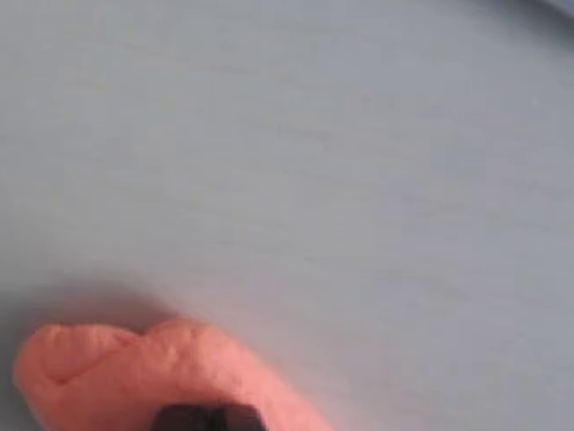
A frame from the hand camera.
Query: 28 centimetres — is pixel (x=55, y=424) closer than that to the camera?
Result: yes
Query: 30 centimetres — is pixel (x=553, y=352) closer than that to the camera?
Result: yes
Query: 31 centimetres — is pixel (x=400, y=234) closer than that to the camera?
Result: yes
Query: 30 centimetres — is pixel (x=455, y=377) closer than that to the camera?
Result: yes
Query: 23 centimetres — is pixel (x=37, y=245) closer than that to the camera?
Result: yes
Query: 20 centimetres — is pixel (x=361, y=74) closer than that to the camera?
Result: yes
